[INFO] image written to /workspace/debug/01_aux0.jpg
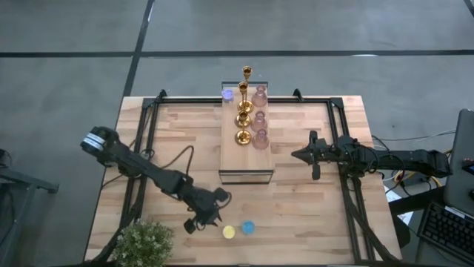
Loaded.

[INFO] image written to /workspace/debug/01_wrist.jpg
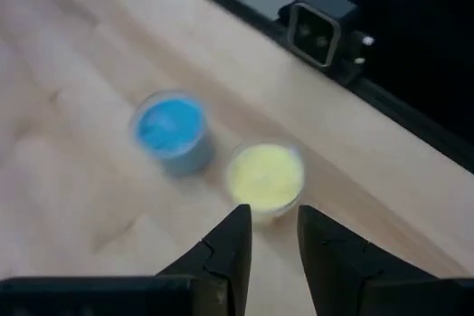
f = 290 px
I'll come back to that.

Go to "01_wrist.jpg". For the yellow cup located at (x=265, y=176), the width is 5.1 cm.
